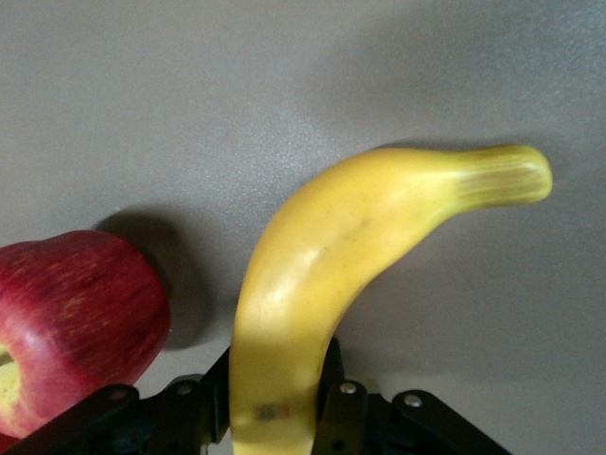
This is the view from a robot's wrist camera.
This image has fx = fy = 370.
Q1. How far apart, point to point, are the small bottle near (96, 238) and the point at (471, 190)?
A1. no small bottle in view

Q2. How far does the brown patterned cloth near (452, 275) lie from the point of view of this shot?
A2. not visible

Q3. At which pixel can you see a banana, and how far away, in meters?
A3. (332, 276), 0.110 m

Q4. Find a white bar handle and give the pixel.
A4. no white bar handle in view

